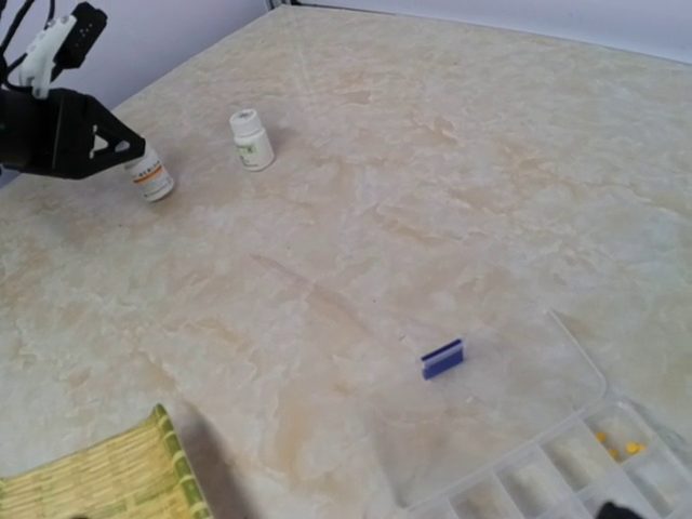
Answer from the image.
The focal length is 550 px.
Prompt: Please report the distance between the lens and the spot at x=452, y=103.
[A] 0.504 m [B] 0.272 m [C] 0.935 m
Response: [A]

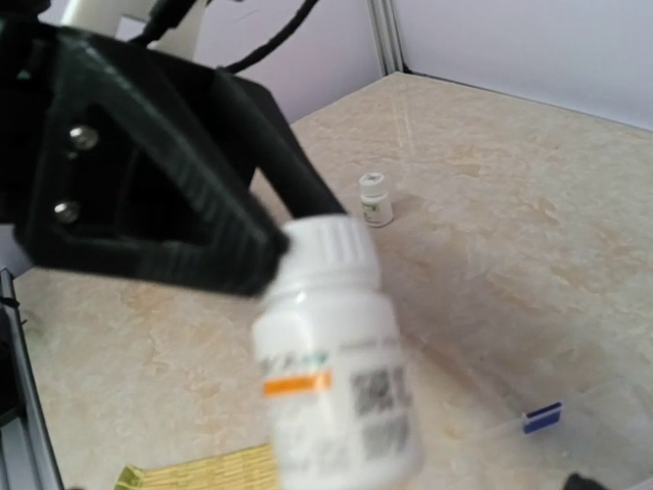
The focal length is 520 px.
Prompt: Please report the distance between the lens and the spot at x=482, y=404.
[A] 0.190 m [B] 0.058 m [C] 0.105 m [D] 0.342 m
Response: [D]

